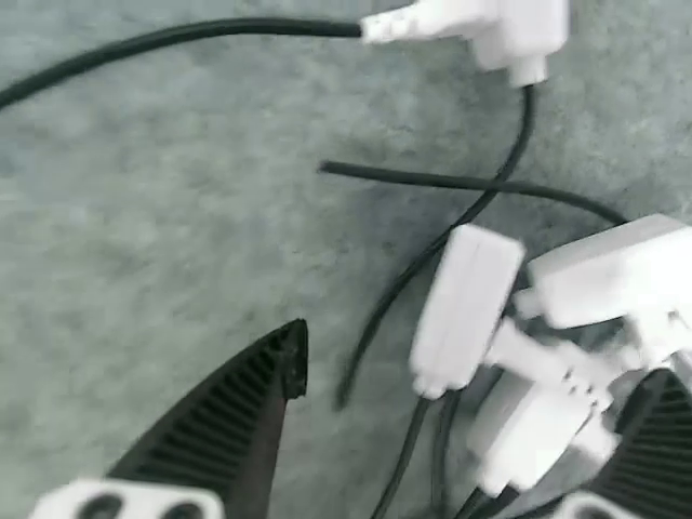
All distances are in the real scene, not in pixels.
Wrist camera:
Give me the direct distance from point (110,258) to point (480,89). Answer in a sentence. Measured in 3D, the distance from point (110,258) to point (480,89) is 0.134 m.
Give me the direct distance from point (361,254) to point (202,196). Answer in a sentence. Measured in 3D, the distance from point (361,254) to point (202,196) is 0.055 m.
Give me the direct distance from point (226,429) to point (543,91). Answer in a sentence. Measured in 3D, the distance from point (226,429) to point (543,91) is 0.157 m.
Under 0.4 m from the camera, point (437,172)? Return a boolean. True
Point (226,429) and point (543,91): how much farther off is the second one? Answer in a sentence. Behind point (226,429), at a greater camera distance, sits point (543,91), by 0.086 m.
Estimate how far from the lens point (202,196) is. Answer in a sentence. Seen from the camera, point (202,196) lies at a depth of 0.152 m.
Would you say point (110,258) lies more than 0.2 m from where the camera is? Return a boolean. False
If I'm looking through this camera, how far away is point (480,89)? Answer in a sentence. The distance between the lens and point (480,89) is 0.171 m.
